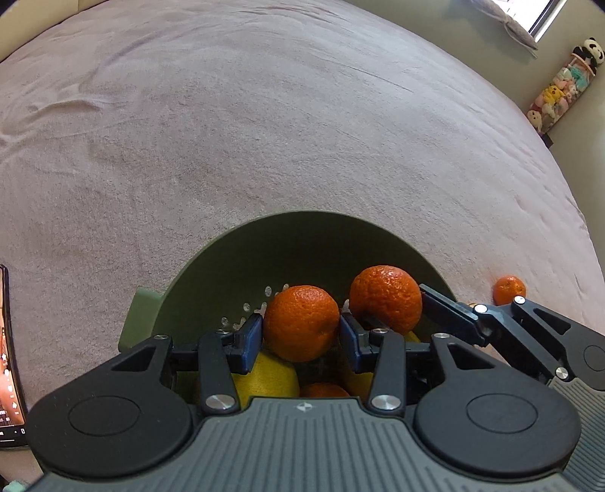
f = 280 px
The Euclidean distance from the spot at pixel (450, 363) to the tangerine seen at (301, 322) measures 0.079 m.
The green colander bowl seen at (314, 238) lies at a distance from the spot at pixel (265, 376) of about 0.095 m.
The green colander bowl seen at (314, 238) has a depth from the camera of 0.189 m.
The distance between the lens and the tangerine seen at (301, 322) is 0.137 m.
